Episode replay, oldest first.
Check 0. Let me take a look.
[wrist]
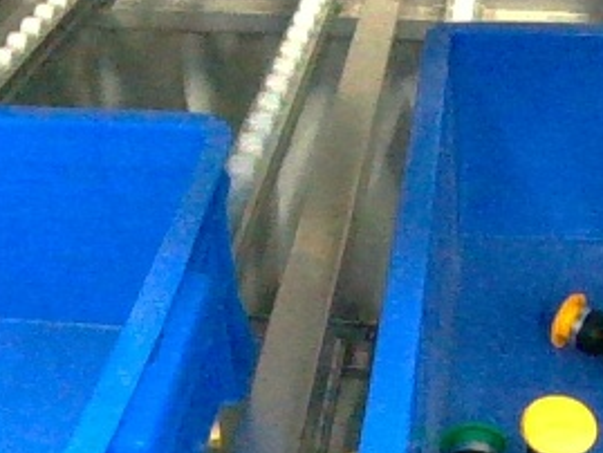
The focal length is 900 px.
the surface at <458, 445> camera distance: 0.489 m
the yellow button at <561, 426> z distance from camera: 0.426 m
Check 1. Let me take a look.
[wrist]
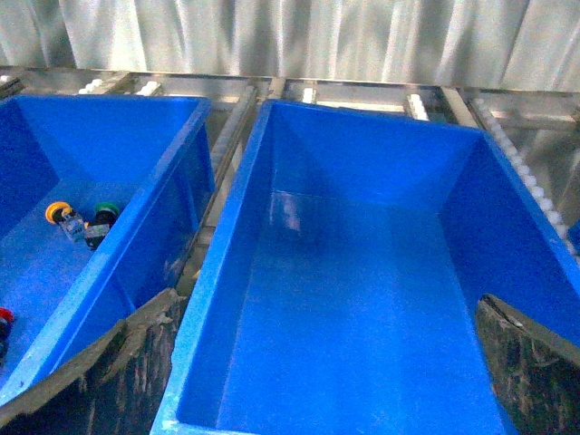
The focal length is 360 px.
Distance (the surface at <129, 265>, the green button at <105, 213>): 0.271 m
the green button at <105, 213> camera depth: 0.581 m
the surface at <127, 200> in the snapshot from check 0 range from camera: 0.541 m
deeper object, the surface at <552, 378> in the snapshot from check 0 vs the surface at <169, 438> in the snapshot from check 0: The surface at <552, 378> in the snapshot from check 0
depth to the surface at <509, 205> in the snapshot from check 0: 0.673 m
